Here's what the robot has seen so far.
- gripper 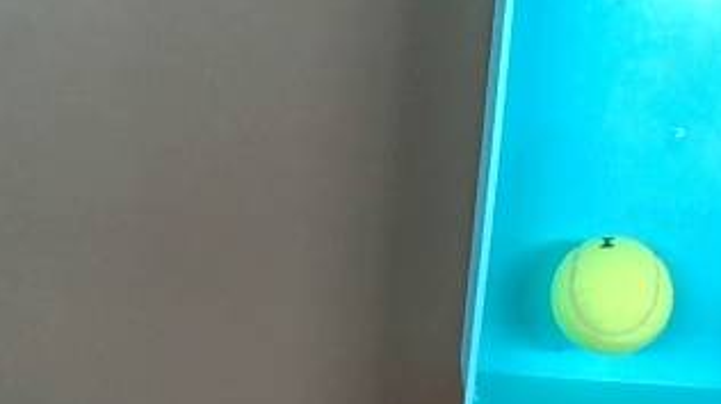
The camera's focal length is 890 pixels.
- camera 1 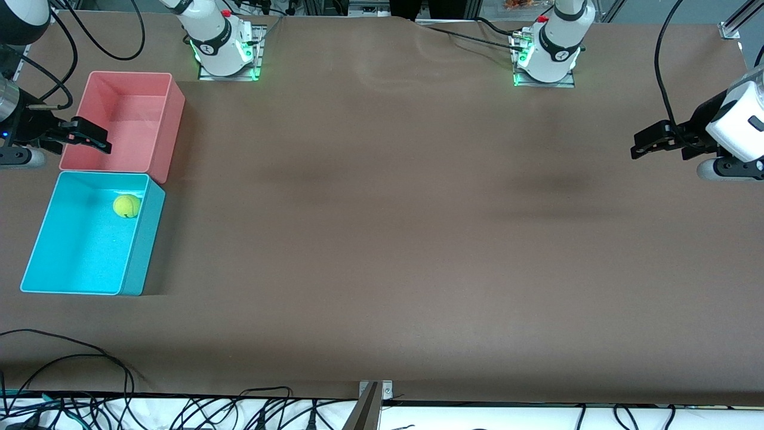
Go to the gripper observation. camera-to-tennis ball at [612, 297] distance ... 18.4in
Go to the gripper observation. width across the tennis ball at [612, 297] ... 2.6in
